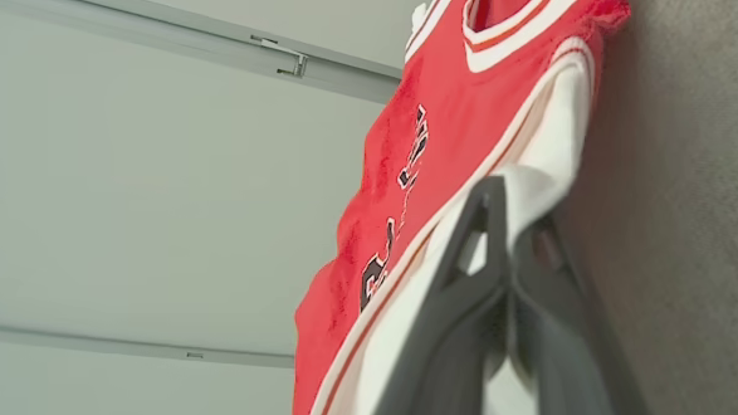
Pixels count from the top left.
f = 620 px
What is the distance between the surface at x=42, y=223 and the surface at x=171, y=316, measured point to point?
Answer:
36.1 centimeters
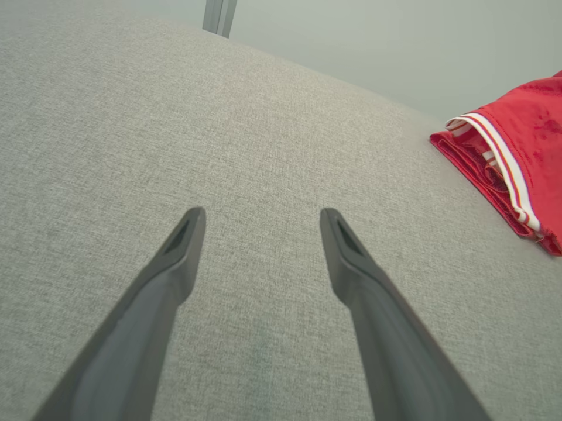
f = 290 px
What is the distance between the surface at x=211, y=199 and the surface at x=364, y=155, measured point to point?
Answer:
14.7 centimeters
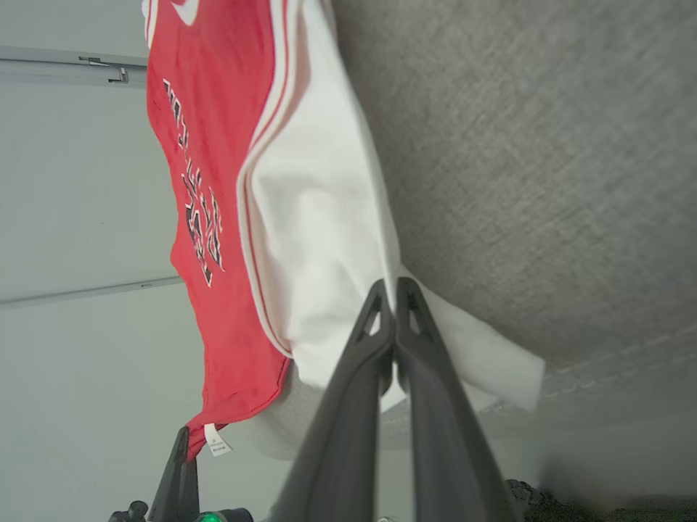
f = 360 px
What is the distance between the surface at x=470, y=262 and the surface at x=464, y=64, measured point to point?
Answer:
4.6 centimeters
